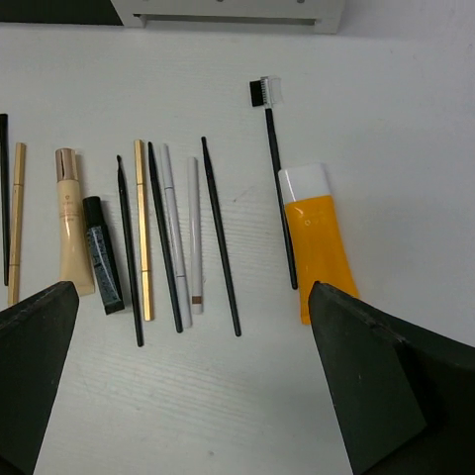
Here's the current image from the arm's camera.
The side offset from the fingertips to the small black tube at <98, 237> works out to 0.075 m to the left.
The along-axis distance from the fingertips to the small black tube at <98, 237> works out to 0.123 m.
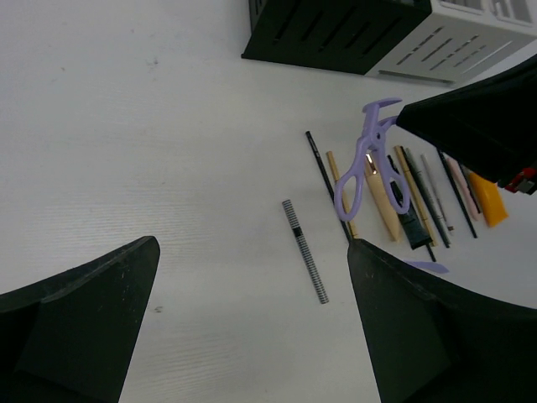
The side offset from the fingertips to the black pencil at <308, 134> works out to 0.060 m to the right.
The along-axis distance from the fingertips to the scissors works out to 0.110 m.
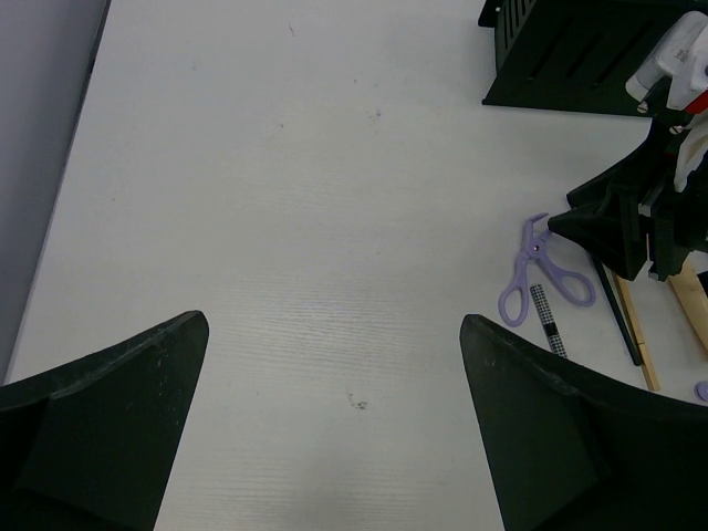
The side offset from the fingertips to the scissors works out to 0.173 m to the right.
The along-axis distance from the fingertips to the scissors works out to 0.185 m.
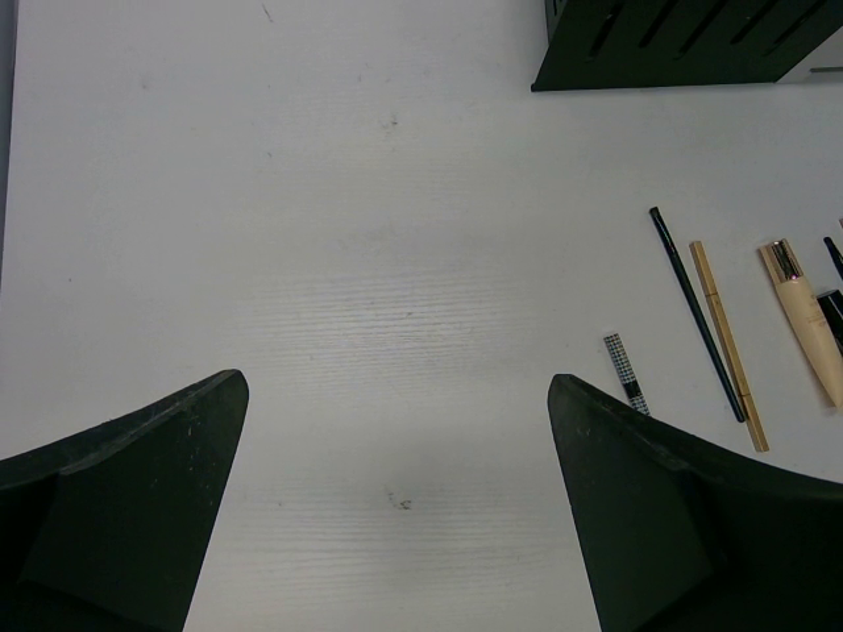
The side offset from the fingertips to the thin black pencil at <682, 279> works out to 0.195 m to the right.
The along-axis distance from the fingertips to the houndstooth pencil at <613, 341> works out to 0.138 m.
